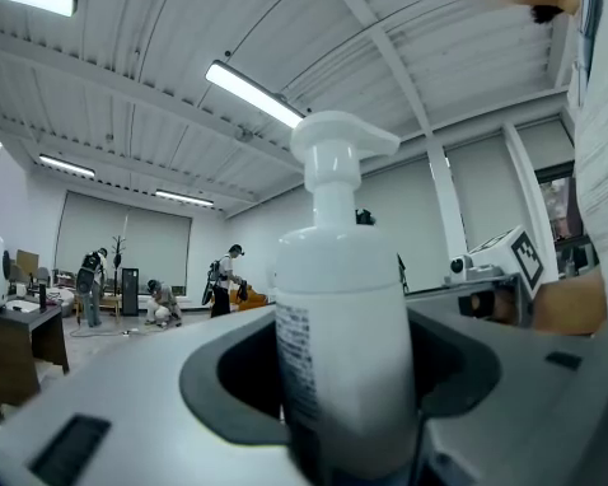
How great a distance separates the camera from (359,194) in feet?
9.688

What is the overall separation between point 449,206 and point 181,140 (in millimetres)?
3787

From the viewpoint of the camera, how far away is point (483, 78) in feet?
3.358

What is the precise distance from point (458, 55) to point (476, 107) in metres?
0.752

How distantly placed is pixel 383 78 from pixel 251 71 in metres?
1.328

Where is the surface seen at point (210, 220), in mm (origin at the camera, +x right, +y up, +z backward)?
(-2792, 598, -5592)

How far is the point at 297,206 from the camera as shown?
12.830 feet

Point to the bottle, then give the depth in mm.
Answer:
[342,308], 68 mm

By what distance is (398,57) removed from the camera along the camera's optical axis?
3.309 ft

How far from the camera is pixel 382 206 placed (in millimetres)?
2678

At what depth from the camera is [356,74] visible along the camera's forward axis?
1.395m

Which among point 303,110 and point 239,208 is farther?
point 239,208

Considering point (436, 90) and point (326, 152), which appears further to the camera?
point (436, 90)

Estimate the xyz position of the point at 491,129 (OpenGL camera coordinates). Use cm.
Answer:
(230.3, 135.5, -143.0)

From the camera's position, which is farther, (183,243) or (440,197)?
(183,243)

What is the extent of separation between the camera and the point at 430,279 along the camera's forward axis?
7.174 feet

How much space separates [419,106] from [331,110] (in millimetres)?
1021

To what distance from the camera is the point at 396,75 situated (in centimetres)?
118.8
